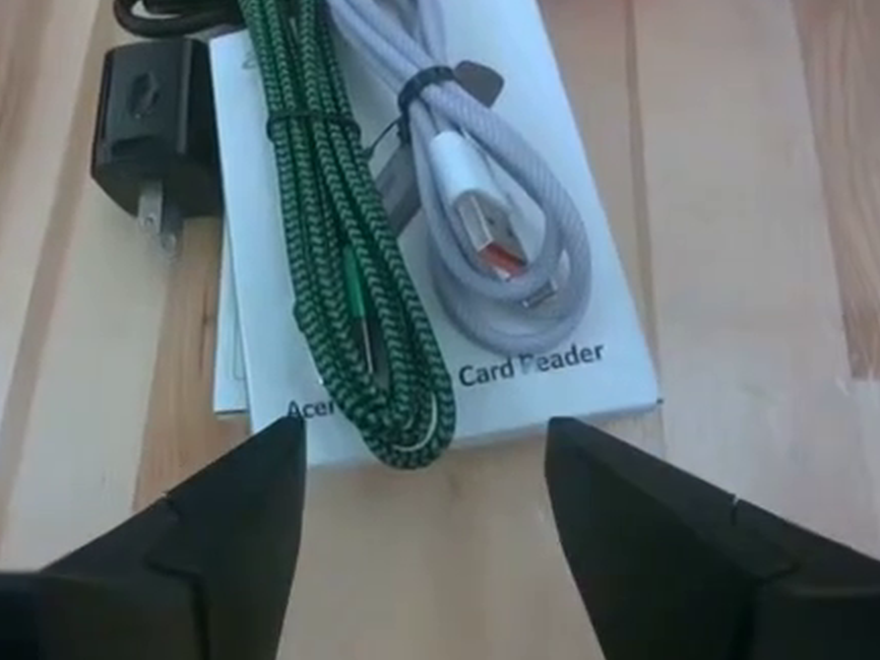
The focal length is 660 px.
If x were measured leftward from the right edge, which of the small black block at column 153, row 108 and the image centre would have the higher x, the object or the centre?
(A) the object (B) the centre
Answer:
(A) the object
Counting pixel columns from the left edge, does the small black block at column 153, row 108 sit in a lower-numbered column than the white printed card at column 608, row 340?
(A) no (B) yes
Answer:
(B) yes
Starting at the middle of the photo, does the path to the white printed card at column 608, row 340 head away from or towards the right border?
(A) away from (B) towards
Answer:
(B) towards
